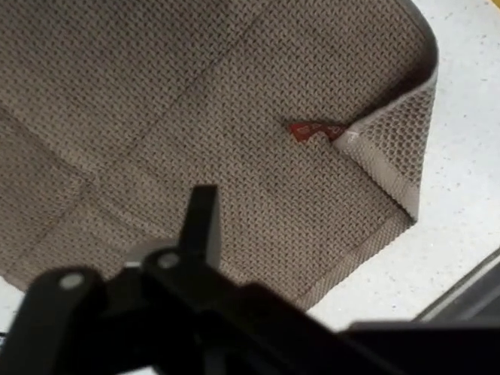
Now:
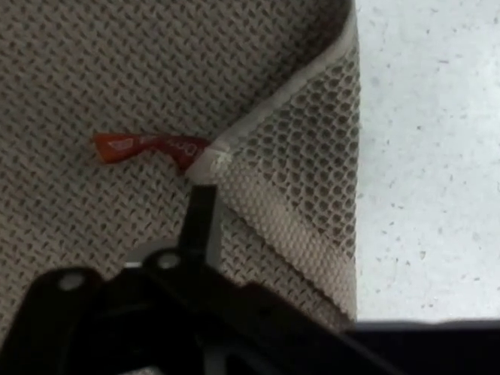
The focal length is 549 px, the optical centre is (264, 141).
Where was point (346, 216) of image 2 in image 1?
[418, 165]
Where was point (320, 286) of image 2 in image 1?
[400, 203]
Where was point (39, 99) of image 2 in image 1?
[258, 104]
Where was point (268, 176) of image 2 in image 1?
[377, 144]
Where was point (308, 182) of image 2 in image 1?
[399, 147]
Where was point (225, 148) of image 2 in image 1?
[356, 130]
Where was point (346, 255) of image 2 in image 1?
[416, 186]
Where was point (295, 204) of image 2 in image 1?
[390, 159]
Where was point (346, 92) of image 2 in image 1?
[427, 102]
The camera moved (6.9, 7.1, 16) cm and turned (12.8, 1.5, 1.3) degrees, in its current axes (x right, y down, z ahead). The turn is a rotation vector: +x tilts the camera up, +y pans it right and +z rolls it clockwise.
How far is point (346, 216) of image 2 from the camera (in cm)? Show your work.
Match in image 1: (418, 165)
Lens distortion: small
Corrected for the turn = (418, 165) rotated by (-12.8, -1.5, -1.3) degrees = (410, 287)
Disparity in y = 287 - 216 = 71 px
Pixels from centre = 287 - 141 = 146 px
Depth = (focal length · move down - pixels from centre · move ahead) / disparity = (549 · 7.1 - 146 · 16) / 71 = (3897.9 - 2336) / 71 = 1561.9 / 71 = 22.0 cm
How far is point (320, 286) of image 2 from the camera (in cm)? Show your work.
Match in image 1: (400, 203)
Lens distortion: small
Corrected for the turn = (400, 203) rotated by (-12.8, -1.5, -1.3) degrees = (394, 329)
Disparity in x = 394 - 320 = 74 px
Pixels from centre = 394 - 264 = 130 px
Depth = (focal length · move right - pixels from centre · move ahead) / disparity = (549 · 6.9 - 130 · 16) / 74 = (3788.1 - 2080) / 74 = 1708.1 / 74 = 23.1 cm
